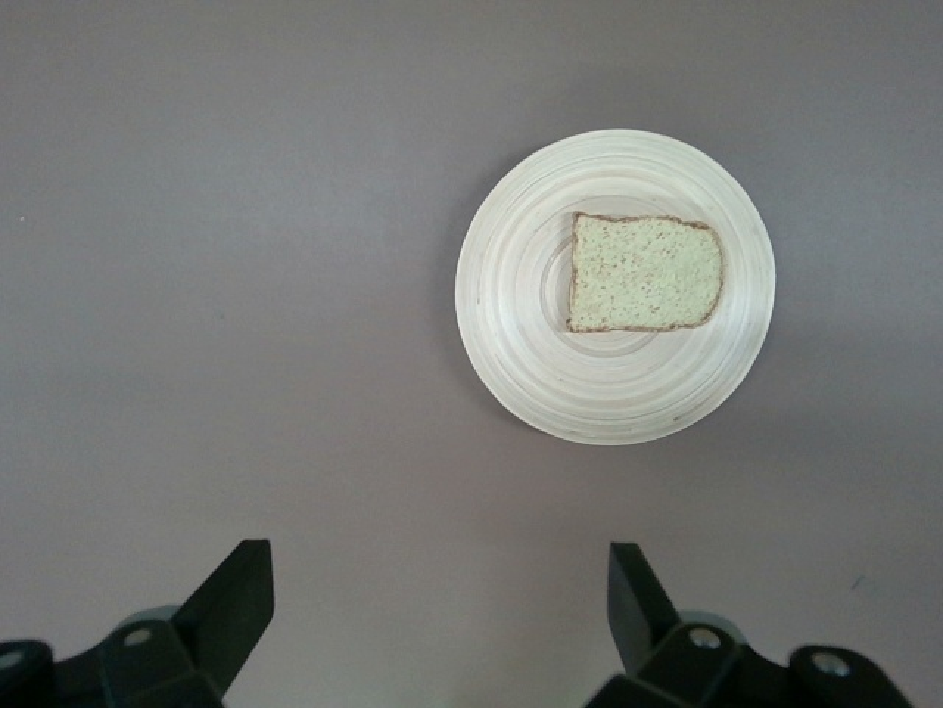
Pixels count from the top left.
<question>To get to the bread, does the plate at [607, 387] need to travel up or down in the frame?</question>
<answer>up</answer>
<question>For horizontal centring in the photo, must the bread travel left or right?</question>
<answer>left</answer>
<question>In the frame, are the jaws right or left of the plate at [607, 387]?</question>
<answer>left</answer>
